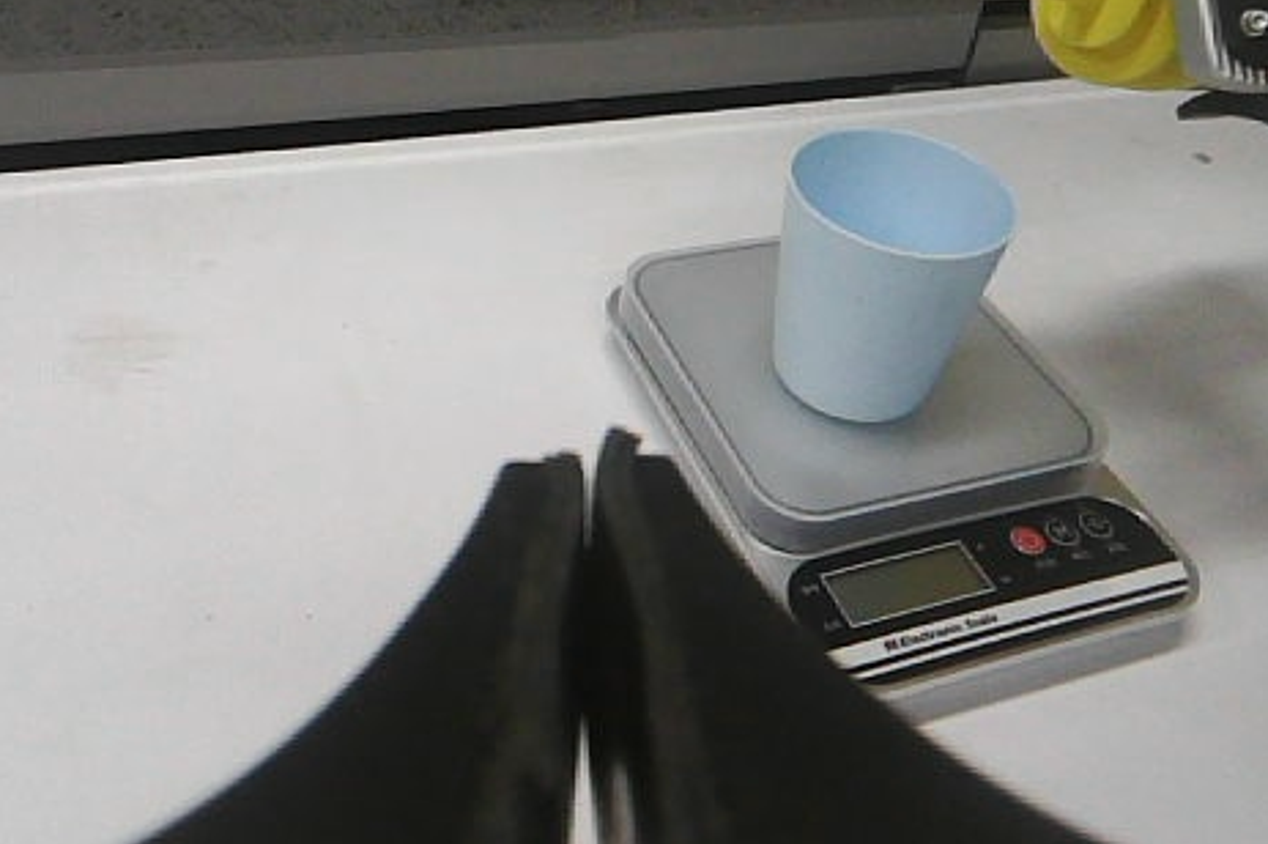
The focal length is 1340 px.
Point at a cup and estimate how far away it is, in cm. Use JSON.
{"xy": [894, 275], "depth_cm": 41.6}
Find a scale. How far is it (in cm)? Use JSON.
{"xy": [1014, 426], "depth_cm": 47.8}
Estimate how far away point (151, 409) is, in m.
0.49
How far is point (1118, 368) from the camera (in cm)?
57.1
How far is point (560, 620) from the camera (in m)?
0.10
